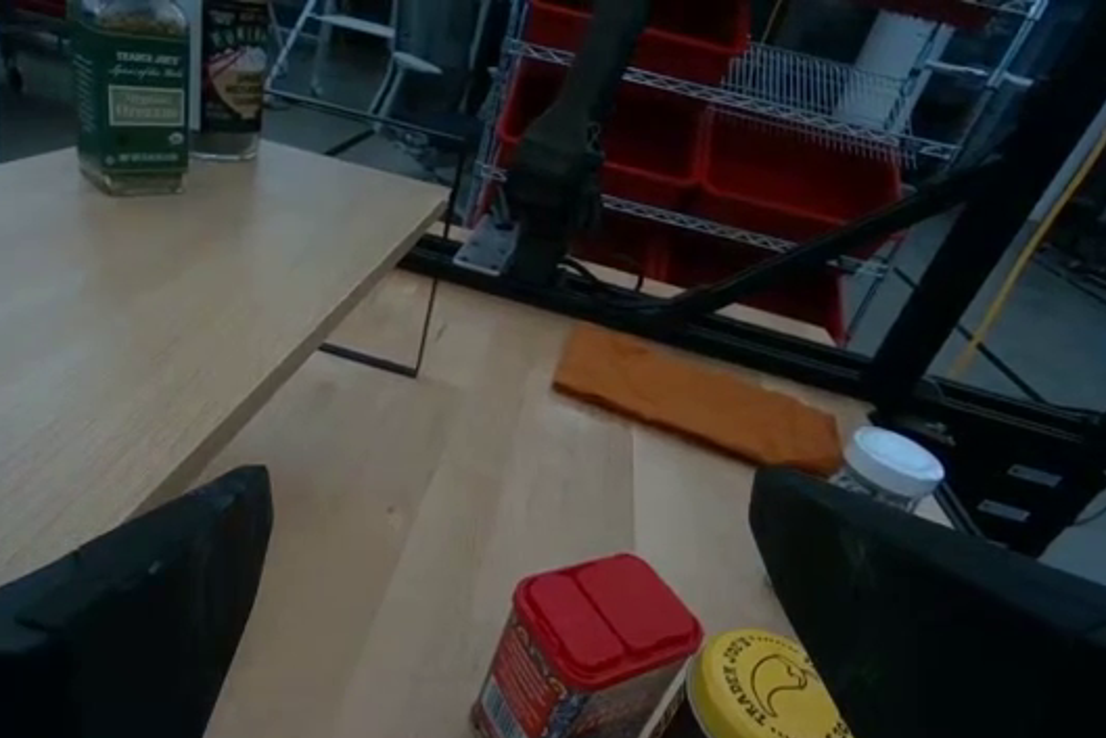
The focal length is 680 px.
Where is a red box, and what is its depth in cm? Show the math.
Location: (601, 638)
Edge pixels: (504, 632), (664, 689)
Size in the image = sqrt((664 - 504)^2 + (689 - 632)^2) = 170 px
Real size ≈ 6.3 cm
Depth = focal length * real size / size in the image = 680 * 6.3 / 170 = 25.2 cm
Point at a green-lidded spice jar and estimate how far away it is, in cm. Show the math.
Location: (130, 32)
Edge pixels: (75, 100), (187, 93)
Size in the image = sqrt((187 - 75)^2 + (100 - 93)^2) = 112 px
Real size ≈ 5.1 cm
Depth = focal length * real size / size in the image = 680 * 5.1 / 112 = 31.0 cm
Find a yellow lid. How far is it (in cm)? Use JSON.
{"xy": [764, 703], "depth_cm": 19.5}
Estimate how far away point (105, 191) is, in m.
0.33
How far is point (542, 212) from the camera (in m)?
0.65
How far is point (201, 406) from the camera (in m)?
0.20
